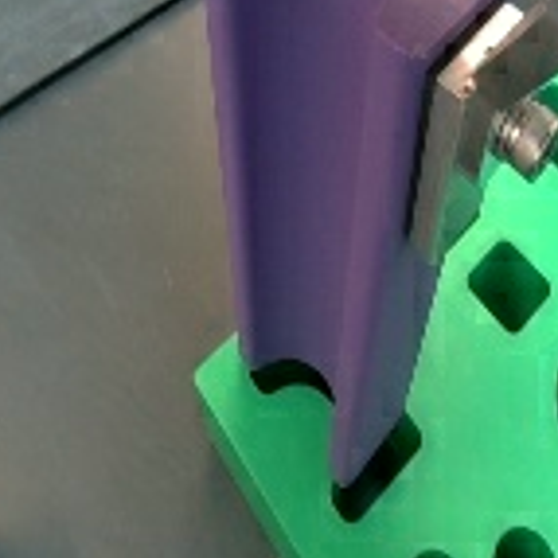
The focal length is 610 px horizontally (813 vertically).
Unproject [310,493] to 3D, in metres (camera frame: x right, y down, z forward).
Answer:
(0.011, 0.058, 0.222)

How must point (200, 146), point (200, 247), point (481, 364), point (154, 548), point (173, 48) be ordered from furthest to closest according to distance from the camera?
point (173, 48) > point (200, 146) > point (200, 247) > point (154, 548) > point (481, 364)

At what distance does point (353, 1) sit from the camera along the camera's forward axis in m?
0.125

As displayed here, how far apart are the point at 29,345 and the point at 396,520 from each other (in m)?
0.196

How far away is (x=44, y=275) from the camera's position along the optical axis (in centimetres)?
32.8

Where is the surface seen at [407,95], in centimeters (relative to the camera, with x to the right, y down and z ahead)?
(2.2, -2.4, 10.2)

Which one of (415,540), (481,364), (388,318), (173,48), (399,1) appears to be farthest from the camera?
(173,48)

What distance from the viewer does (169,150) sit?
35.9 centimetres

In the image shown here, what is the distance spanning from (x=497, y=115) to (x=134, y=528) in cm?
22.3

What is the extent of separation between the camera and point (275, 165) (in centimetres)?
16.4

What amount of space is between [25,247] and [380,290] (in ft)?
0.836

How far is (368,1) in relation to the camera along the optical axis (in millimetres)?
122

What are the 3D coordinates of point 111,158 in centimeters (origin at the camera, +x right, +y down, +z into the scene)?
(-9.8, -5.3, 35.9)

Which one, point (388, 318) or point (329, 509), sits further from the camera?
point (329, 509)

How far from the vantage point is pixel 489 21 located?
0.101 meters

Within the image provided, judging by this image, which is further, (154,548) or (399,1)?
(154,548)

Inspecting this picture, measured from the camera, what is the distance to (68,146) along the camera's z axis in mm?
365

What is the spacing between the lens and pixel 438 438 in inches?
8.92

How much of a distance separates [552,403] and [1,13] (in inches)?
13.54

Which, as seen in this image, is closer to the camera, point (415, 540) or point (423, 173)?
point (423, 173)

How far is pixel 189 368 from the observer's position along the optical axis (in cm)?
30.1

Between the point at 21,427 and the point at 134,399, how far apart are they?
53 mm

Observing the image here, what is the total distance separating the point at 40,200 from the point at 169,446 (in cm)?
14.0
